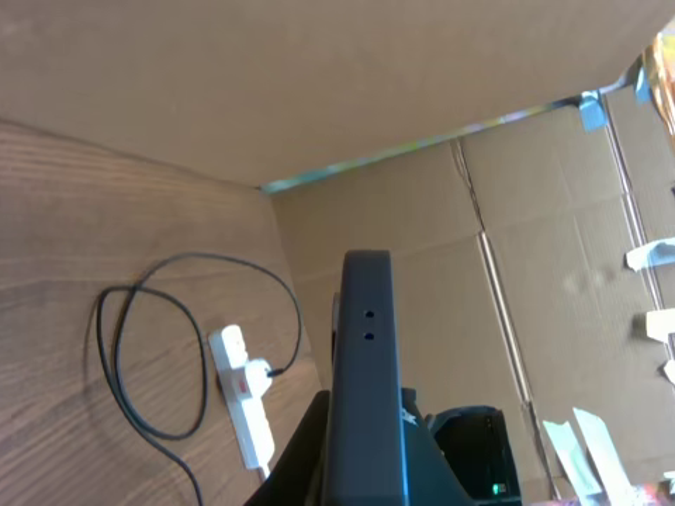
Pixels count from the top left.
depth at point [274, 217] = 1.064 m
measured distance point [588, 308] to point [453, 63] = 0.606 m
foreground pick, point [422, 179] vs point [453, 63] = point [453, 63]
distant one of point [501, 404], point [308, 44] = point [501, 404]
